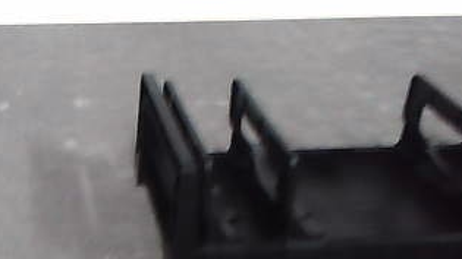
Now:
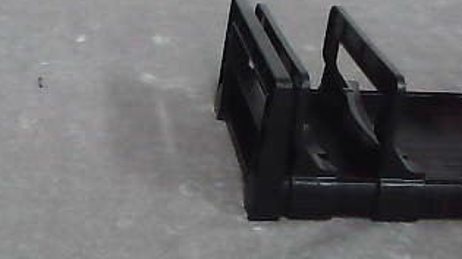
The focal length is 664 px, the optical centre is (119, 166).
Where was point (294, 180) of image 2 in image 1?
[205, 251]
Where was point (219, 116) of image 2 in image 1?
[138, 182]
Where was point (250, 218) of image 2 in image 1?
out of view
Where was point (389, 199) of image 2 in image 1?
[295, 258]
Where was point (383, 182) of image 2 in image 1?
[288, 244]
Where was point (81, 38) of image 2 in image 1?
[3, 106]
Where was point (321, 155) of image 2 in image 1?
[231, 221]
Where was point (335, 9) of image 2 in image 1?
[236, 82]
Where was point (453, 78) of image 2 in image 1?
[353, 126]
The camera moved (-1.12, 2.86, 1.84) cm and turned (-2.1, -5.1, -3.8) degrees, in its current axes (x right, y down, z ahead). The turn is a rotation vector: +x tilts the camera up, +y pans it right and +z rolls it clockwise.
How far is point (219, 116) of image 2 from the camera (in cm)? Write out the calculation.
Match in image 1: (138, 182)
Lens distortion: small
Without the rotation = (138, 182) rotated by (2.1, 5.1, 3.8) degrees = (197, 161)
Disparity in y = 161 - 116 = 45 px
Pixels from centre = 161 - 166 = -5 px
Depth = (focal length * move down - pixels from centre * move ahead) / disparity = (664 * 2.86 - (-5) * 1.84) / 45 = (1899.04 - (-9.2)) / 45 = 1908.24 / 45 = 42.4 cm
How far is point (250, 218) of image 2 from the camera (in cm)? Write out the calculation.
Match in image 1: out of view, so can't triangulate
Estimated depth: about 34.2 cm
